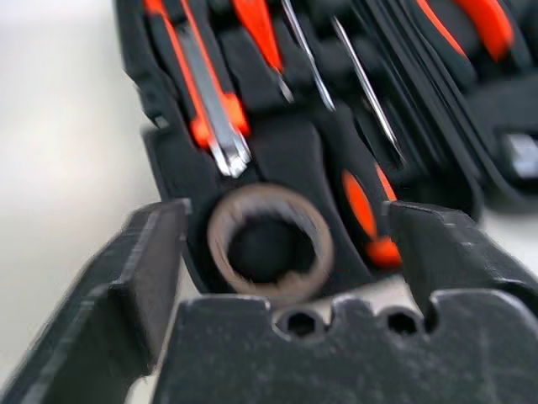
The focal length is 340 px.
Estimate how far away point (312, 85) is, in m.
0.180
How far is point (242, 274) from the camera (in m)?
0.150
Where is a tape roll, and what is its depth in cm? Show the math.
Pixel: (269, 195)
Opposite edges: (208, 225), (334, 259)
Apparent size = √((334 - 208)² + (259 - 225)²) = 131 px
Actual size ≈ 5.8 cm
Distance from the camera = focal length × actual size / apparent size = 340 × 5.8 / 131 = 15.1 cm
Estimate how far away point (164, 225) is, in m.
0.081
